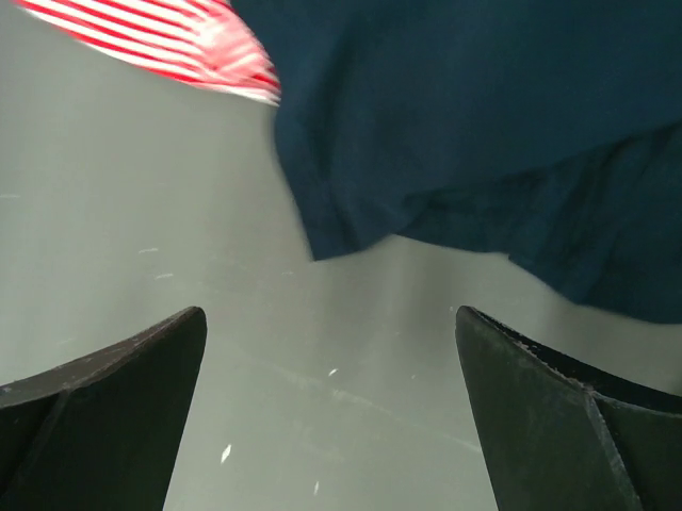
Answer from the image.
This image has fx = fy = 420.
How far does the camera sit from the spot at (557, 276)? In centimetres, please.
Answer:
22.0
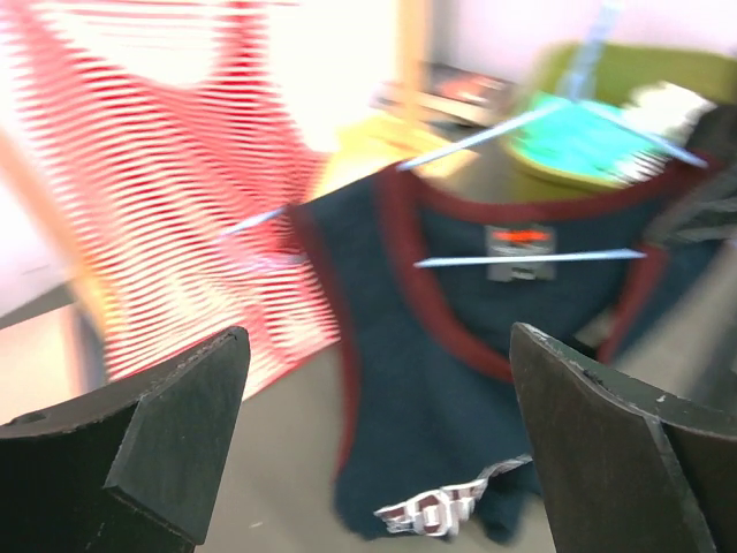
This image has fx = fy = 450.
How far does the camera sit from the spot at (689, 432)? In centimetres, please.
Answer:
6.2
